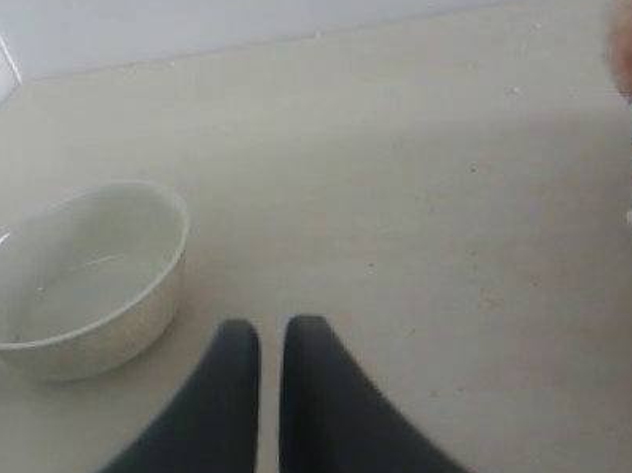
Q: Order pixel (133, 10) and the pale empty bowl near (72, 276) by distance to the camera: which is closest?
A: The pale empty bowl near (72, 276)
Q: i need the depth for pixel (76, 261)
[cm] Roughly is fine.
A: 46 cm
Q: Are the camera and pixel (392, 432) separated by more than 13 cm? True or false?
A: False
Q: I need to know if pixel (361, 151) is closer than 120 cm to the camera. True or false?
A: True
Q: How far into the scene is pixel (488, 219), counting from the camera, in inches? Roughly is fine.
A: 17 in
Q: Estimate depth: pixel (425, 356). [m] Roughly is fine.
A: 0.36 m
